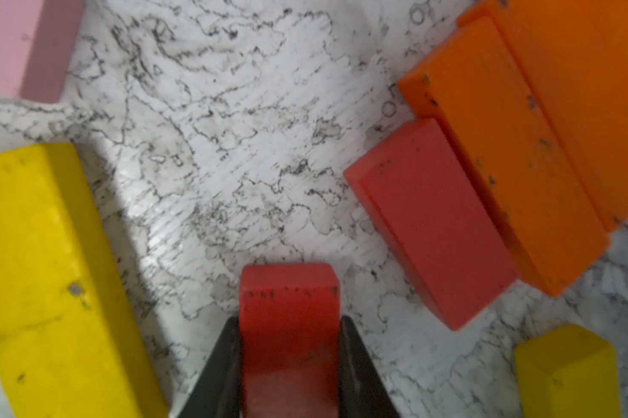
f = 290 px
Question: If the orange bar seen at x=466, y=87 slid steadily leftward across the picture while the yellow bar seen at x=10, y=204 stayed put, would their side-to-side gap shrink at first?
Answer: Yes.

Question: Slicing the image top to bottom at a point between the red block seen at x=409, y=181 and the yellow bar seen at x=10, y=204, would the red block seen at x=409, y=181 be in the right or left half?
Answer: Right.

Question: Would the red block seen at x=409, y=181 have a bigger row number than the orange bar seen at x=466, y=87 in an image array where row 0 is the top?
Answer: Yes.

